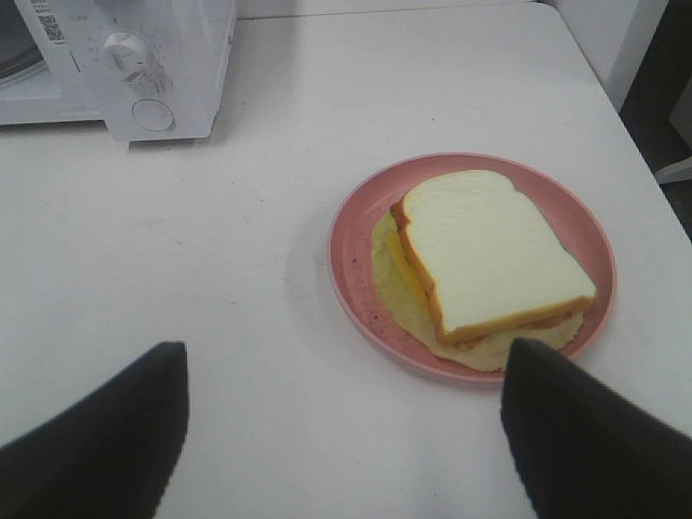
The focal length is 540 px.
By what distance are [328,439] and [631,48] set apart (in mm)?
489

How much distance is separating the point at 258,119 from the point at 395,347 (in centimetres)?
29.6

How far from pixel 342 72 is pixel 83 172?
288mm

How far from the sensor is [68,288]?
431mm

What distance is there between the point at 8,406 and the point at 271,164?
283 mm

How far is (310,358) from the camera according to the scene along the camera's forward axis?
15.15 inches

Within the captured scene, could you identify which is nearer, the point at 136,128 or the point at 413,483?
the point at 413,483

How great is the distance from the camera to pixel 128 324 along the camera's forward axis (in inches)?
16.06

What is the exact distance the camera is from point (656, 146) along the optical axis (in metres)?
1.520

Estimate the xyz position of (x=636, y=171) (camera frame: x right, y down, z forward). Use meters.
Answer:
(0.264, -0.061, 0.495)

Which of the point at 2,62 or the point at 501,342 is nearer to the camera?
the point at 501,342

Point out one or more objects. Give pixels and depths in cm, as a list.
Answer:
- sandwich [487, 254]: 37.4 cm
- pink plate [357, 271]: 42.6 cm

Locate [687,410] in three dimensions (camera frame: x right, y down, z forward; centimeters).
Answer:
(22.1, 11.1, 35.4)

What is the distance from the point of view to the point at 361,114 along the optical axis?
56.1 centimetres

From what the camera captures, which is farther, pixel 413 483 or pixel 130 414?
pixel 413 483

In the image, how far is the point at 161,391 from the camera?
102 millimetres

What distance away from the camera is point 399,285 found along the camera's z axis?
394 mm

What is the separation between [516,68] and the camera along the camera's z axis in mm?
604
